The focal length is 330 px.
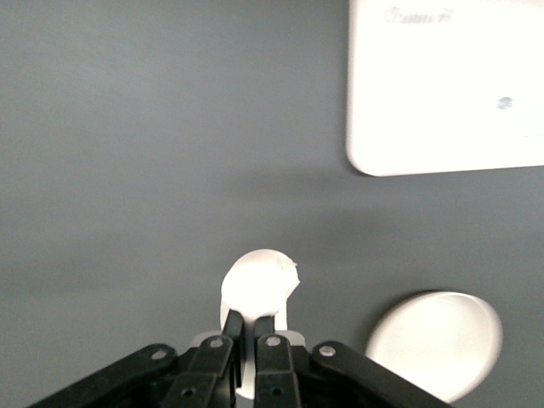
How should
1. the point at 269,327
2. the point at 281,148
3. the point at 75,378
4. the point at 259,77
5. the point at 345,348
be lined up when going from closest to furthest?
the point at 345,348, the point at 269,327, the point at 259,77, the point at 281,148, the point at 75,378

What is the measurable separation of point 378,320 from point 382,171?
217 mm

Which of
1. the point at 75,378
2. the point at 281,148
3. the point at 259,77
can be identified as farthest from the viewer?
the point at 75,378

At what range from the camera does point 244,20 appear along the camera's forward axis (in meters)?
0.337

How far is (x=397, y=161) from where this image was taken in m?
0.399

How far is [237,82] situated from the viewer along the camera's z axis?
352 mm

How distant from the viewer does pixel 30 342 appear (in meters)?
0.399

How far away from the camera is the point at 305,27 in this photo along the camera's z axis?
1.138ft

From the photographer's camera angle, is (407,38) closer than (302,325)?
Yes

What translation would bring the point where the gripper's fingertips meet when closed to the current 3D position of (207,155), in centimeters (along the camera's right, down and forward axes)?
(-6.4, -12.1, 20.4)

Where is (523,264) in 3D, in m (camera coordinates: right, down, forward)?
(0.364, 0.084, 0.477)

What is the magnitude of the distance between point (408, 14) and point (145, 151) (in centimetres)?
32.3

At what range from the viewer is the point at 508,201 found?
0.444 metres

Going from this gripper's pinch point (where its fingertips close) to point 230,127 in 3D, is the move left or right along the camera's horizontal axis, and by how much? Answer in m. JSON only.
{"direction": "left", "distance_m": 0.038}

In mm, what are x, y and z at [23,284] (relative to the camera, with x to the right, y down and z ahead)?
(-291, 89, 378)

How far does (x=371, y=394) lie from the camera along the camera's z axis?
0.090 m

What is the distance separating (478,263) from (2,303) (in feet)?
2.017

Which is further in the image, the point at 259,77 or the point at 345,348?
the point at 259,77

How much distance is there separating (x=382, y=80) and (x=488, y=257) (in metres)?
0.297

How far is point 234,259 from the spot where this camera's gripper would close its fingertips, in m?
0.247

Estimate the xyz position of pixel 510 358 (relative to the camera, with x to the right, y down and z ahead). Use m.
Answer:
(0.380, 0.243, 0.526)

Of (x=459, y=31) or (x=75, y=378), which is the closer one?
(x=459, y=31)

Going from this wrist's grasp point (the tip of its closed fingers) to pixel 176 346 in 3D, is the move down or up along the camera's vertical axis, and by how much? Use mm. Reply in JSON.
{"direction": "down", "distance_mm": 120}

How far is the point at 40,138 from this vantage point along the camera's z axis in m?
0.339

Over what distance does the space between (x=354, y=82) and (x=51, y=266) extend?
0.405m

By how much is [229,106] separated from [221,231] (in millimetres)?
144

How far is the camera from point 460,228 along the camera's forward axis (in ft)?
1.457
